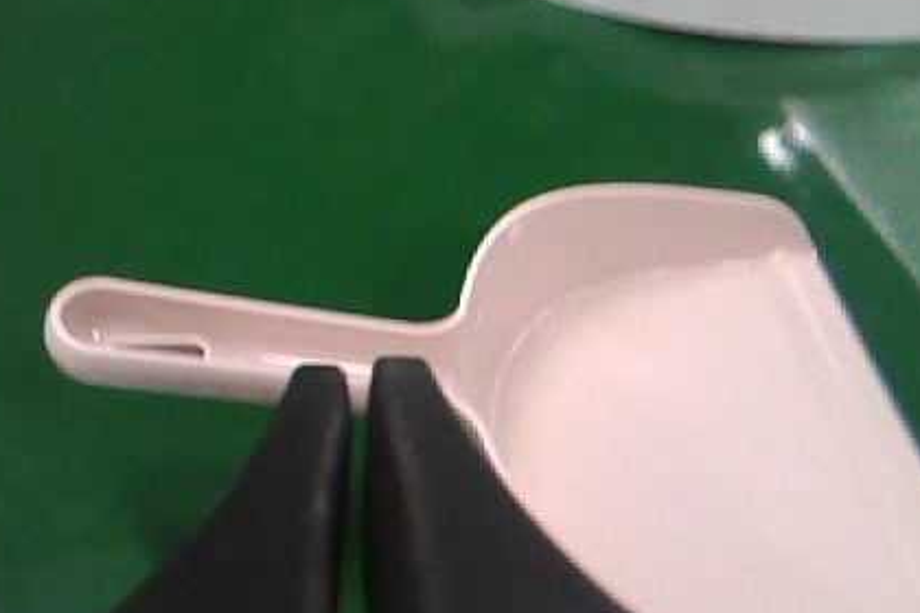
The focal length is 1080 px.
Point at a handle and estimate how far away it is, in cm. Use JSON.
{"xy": [115, 331], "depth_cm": 32.1}
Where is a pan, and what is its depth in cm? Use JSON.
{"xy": [649, 357], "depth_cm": 41.3}
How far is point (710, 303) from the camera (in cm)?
43.5
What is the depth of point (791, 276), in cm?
44.6
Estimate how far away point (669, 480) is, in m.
0.371
